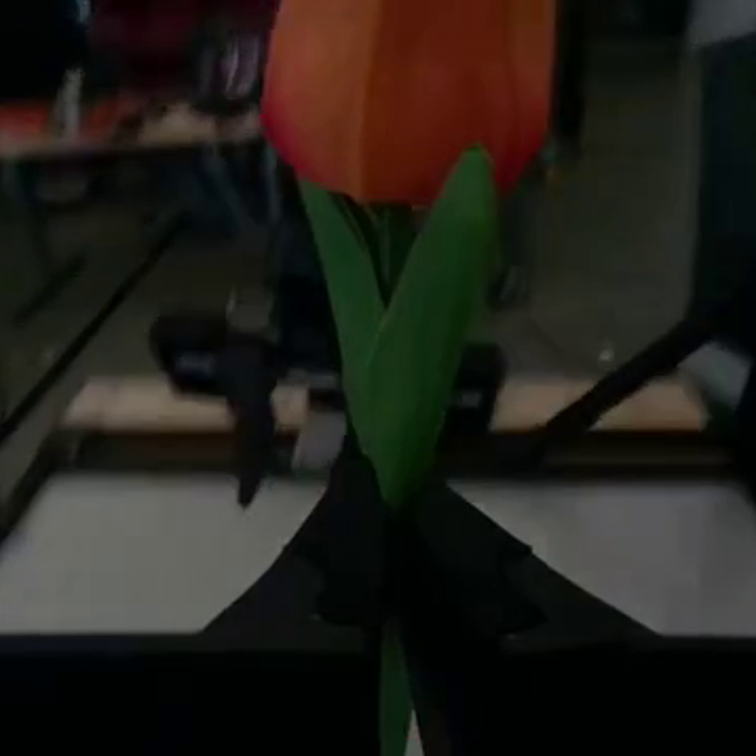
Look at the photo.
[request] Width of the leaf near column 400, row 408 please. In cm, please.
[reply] around 1.1 cm
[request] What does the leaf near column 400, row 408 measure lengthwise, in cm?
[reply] around 4.4 cm
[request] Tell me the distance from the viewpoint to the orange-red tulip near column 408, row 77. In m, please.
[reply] around 0.083 m
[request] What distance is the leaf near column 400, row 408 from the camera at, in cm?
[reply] around 9.4 cm
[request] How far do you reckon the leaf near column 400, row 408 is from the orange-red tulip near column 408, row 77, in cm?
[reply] around 4.2 cm
